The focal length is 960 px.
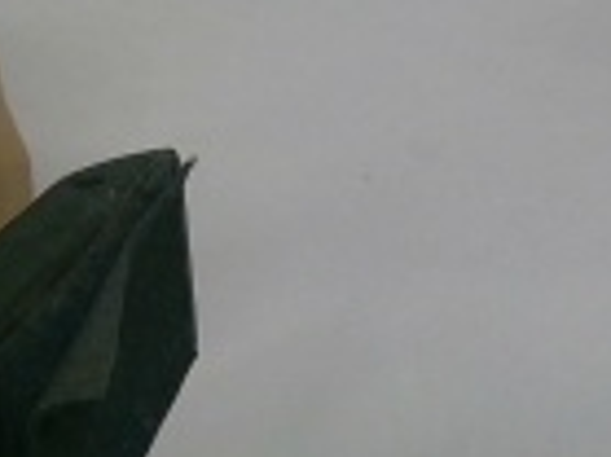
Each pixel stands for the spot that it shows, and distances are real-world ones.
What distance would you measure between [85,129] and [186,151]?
0.083ft

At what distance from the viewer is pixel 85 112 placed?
0.244 metres

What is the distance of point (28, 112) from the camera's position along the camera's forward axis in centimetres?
24.4

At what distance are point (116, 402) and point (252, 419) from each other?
0.377 feet

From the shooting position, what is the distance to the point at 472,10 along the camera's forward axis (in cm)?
28.0

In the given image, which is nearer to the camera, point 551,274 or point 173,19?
point 551,274

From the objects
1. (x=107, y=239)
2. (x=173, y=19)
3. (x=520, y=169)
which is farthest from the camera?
(x=173, y=19)

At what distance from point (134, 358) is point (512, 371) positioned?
5.15 inches

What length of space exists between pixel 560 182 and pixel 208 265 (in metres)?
0.088

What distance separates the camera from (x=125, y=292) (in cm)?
7.5

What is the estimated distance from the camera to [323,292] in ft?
0.679

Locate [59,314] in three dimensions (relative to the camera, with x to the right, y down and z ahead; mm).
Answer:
(-16, 5, 66)

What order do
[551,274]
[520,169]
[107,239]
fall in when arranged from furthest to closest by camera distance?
1. [520,169]
2. [551,274]
3. [107,239]

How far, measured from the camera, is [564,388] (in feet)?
0.625

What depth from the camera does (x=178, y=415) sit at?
0.187 meters

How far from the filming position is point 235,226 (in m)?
0.220

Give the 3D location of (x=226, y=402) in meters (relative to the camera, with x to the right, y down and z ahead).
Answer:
(-0.014, 0.033, 0.189)

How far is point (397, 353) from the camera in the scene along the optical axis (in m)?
0.197

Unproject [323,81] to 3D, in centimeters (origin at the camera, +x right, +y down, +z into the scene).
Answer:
(0.5, -3.9, 25.5)

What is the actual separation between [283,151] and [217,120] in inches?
0.79
